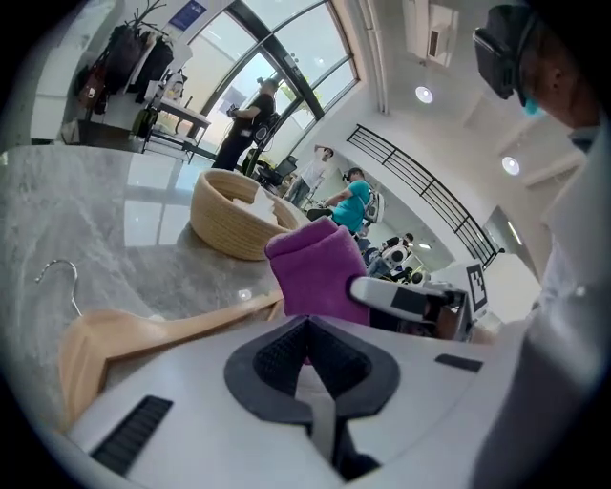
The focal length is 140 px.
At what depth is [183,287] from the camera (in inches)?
5.30

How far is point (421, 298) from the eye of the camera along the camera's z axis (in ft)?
0.356

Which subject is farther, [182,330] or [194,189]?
[194,189]

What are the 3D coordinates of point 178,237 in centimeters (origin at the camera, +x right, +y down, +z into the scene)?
(-18.6, -1.0, 17.3)

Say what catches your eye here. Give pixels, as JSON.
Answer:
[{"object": "marble table", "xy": [94, 210]}]

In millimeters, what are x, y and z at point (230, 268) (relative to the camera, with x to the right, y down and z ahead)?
(-113, 39, 206)

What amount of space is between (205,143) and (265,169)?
1422 millimetres

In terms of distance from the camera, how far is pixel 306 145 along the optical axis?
354.8cm

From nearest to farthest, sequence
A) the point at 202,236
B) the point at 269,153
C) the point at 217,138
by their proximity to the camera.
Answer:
the point at 202,236
the point at 217,138
the point at 269,153

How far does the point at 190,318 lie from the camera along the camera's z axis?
11.1 centimetres

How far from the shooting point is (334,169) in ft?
16.947

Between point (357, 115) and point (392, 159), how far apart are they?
6.118 feet

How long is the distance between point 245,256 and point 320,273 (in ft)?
0.491

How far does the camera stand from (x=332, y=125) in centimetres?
345.4

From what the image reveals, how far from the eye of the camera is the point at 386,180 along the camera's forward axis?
3775 mm

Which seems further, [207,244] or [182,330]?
[207,244]

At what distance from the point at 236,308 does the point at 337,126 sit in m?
5.063

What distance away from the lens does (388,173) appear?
3.737m
